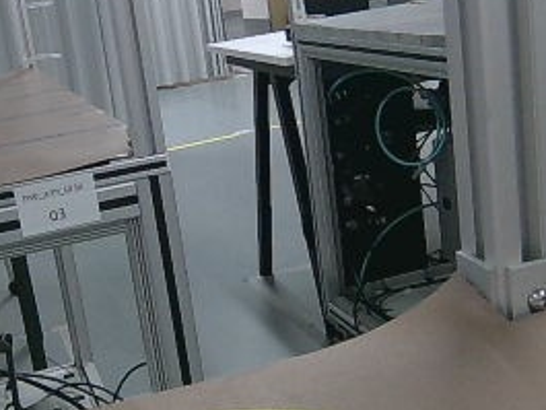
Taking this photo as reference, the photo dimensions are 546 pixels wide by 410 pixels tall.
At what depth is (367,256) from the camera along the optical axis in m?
2.469

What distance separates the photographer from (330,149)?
2.353m

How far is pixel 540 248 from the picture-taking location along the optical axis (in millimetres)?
387

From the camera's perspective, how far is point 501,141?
1.228ft

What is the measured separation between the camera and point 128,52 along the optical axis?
0.945m

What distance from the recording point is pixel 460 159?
39.0 cm

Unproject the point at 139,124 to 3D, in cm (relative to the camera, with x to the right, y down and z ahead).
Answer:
(-13.6, -8.2, 96.7)

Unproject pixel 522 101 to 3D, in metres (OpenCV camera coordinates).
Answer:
(0.095, -0.040, 0.378)

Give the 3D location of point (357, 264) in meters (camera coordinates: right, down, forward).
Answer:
(0.215, 0.154, 2.478)

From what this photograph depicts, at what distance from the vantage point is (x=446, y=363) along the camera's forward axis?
0.367 m

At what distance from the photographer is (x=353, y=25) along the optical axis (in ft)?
6.654

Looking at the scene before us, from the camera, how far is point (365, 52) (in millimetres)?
1927
